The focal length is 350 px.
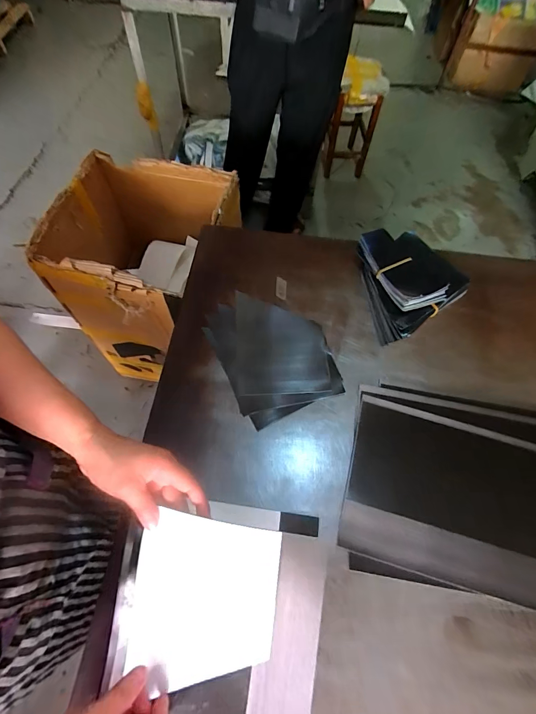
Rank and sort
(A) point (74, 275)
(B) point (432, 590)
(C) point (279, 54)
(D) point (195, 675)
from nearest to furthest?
(D) point (195, 675) → (B) point (432, 590) → (A) point (74, 275) → (C) point (279, 54)

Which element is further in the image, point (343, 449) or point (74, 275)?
point (74, 275)

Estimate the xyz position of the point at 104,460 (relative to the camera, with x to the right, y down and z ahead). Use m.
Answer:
(-0.159, 0.100, 0.342)

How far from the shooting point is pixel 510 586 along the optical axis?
0.42 metres

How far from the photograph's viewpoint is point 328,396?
0.53 m

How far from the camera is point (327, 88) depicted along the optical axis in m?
1.22

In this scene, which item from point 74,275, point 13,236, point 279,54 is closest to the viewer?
point 74,275

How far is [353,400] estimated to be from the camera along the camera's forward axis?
52.9cm

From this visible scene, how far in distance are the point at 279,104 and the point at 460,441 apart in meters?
1.33

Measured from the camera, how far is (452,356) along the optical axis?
0.57 m

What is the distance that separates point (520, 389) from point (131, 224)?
1.22 metres

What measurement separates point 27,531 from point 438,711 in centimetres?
45.3

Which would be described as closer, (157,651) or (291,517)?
(157,651)

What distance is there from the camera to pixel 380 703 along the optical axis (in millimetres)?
367

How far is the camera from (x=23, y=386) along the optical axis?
0.33 m

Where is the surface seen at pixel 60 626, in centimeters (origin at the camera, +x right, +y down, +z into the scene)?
(-28.7, 37.4, 48.6)

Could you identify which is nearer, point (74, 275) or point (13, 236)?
point (74, 275)

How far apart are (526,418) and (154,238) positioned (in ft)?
3.94

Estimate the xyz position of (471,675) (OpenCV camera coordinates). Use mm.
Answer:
(220, 345, 381)

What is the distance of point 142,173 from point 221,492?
3.214 ft

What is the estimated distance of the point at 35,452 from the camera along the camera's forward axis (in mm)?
354

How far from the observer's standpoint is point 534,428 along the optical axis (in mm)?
517

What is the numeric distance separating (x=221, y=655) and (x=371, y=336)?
465 mm
